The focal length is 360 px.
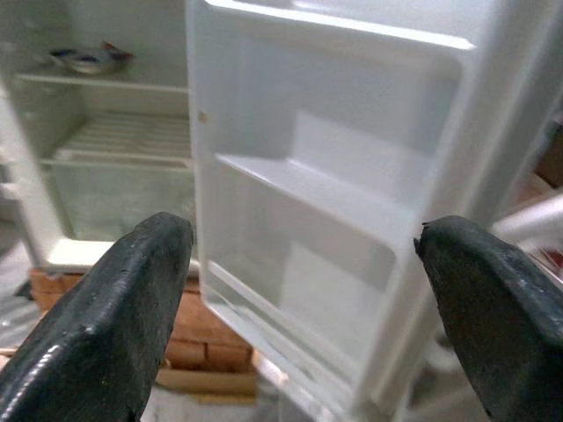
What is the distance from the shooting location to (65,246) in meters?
0.828

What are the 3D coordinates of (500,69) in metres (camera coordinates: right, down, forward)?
(0.171, -0.107, 0.270)

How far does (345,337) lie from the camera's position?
1.758ft

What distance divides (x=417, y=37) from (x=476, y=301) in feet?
0.912

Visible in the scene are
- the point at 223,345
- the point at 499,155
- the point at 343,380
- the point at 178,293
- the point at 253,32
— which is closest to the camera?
the point at 178,293

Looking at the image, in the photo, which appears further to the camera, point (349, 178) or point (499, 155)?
point (349, 178)

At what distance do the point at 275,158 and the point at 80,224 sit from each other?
23.00 inches

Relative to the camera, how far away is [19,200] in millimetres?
685

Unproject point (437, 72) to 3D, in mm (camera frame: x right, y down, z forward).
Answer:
(141, -121, 313)

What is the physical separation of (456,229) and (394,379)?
0.446 metres

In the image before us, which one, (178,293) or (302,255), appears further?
(302,255)

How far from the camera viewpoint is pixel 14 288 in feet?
3.268

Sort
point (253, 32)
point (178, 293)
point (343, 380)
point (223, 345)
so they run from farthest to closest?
point (223, 345), point (343, 380), point (253, 32), point (178, 293)

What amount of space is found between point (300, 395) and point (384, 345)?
1.654 feet

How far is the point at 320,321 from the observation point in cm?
57.2

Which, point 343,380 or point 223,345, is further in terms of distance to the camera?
point 223,345

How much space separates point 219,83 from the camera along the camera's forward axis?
460mm

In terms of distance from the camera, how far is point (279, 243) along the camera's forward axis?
57.1 cm

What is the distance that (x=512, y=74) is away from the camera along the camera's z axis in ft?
0.870

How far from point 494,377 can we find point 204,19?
1.458 feet

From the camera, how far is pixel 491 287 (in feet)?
0.229

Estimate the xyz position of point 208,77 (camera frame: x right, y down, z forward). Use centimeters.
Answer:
(-9.2, -16.8, 45.3)

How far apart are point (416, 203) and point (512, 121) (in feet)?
0.443
